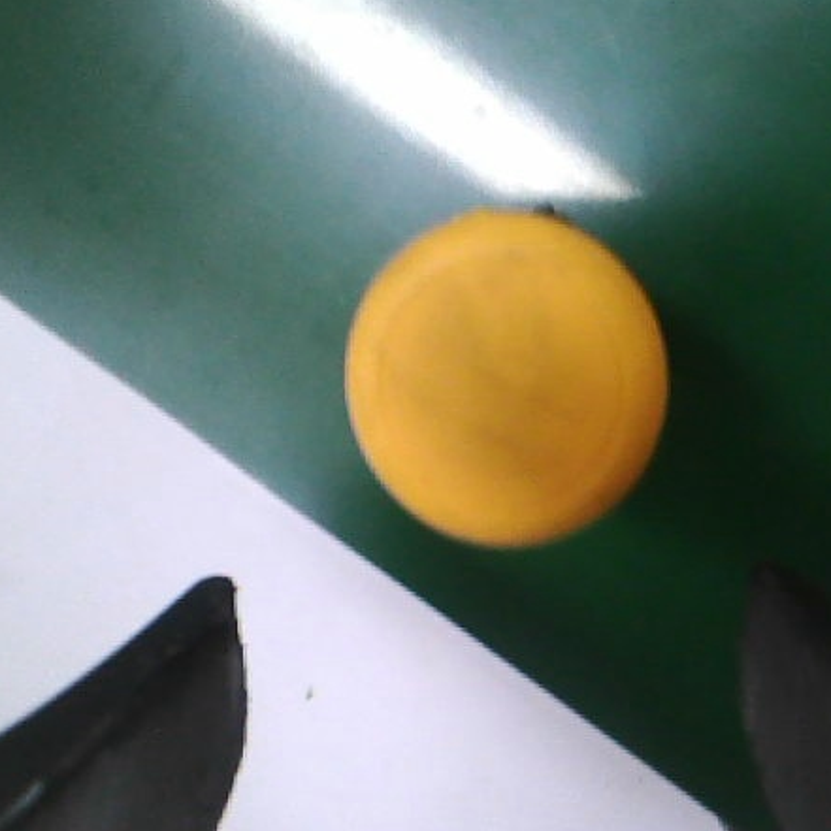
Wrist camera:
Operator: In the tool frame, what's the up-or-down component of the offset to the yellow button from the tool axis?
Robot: up by 2.9cm
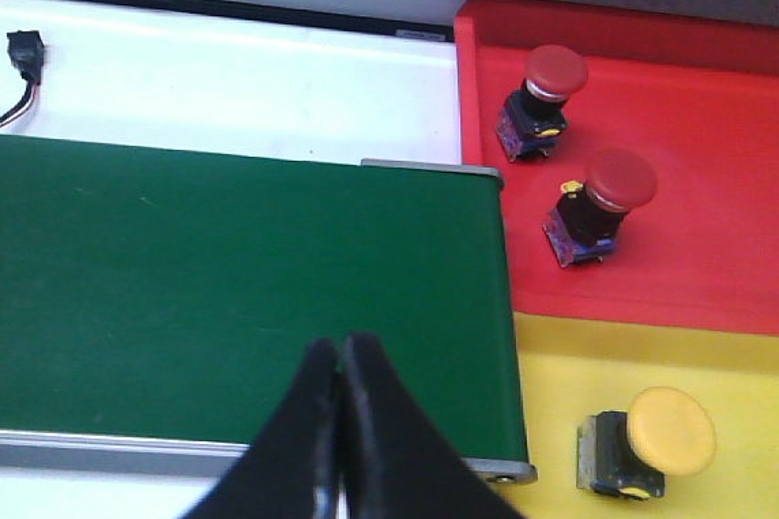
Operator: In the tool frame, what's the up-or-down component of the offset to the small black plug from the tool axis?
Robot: up by 1.4cm
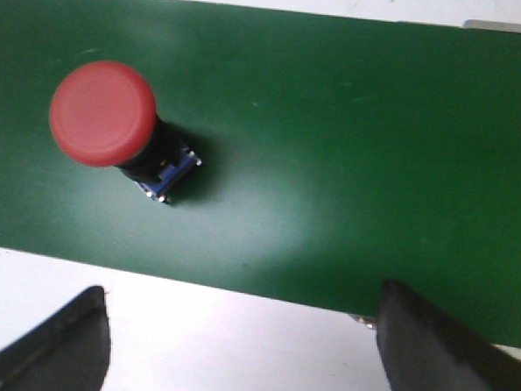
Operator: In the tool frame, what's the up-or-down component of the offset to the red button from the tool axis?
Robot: up by 4.9cm
